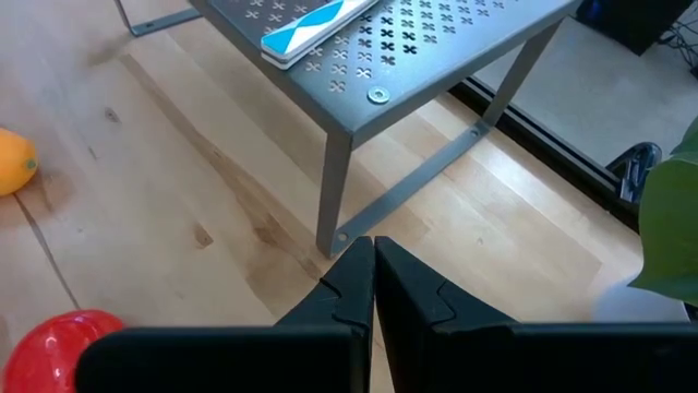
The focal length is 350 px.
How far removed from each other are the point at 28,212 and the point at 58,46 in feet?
0.613

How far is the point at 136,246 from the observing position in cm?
24.3

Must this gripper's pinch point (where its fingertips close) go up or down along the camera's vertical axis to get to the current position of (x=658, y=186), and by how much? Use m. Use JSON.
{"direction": "up", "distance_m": 0.022}

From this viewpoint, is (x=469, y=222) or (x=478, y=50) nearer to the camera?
(x=478, y=50)

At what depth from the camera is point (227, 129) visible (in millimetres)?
308

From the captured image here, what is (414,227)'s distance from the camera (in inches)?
10.97

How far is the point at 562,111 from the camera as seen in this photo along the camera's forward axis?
171.0 cm

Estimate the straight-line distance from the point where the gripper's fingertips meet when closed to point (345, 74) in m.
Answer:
0.088

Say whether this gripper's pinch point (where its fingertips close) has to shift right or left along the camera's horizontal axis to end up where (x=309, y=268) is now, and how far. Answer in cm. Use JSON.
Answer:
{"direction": "left", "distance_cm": 3.7}

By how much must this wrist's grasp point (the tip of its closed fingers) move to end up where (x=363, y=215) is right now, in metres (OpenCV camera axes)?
(0.003, -0.003, 0.168)

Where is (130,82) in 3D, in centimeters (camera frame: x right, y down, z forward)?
(-19.9, -10.4, 32.4)

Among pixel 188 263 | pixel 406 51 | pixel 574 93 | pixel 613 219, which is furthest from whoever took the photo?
pixel 574 93

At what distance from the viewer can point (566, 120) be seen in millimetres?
1680

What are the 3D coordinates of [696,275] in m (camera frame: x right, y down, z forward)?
(0.116, 0.027, 0.117)

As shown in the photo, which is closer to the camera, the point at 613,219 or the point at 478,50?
the point at 478,50

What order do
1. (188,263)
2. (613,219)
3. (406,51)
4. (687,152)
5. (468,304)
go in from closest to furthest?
(468,304)
(687,152)
(406,51)
(188,263)
(613,219)

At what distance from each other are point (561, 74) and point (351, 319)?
224.6 cm

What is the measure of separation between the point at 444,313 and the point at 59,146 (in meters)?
0.330

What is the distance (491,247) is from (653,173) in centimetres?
15.2

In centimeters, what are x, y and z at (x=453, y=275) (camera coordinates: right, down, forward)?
(7.8, 5.9, 26.1)

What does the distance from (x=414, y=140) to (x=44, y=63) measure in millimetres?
348

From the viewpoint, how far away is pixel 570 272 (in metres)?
0.274

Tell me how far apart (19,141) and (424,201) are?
29.7 cm

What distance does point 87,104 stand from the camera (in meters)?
0.303

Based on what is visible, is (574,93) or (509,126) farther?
(574,93)

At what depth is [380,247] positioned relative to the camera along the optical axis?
9.6 cm

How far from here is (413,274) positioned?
78 mm
